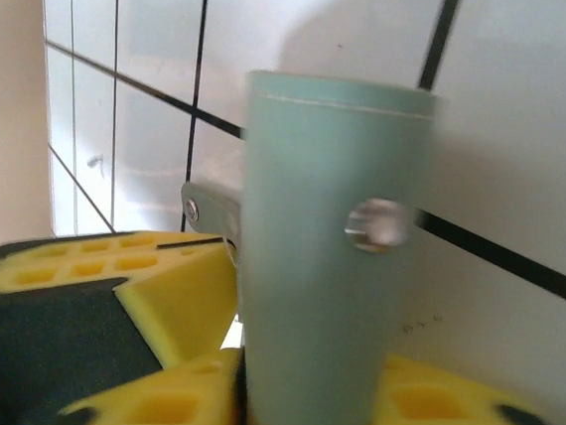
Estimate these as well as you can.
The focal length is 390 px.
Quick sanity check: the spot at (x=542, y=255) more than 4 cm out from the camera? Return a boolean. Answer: True
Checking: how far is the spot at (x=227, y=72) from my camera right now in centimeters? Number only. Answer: 13.9
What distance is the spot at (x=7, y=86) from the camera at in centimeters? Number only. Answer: 41.9
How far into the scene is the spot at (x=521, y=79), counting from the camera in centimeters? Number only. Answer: 6.8
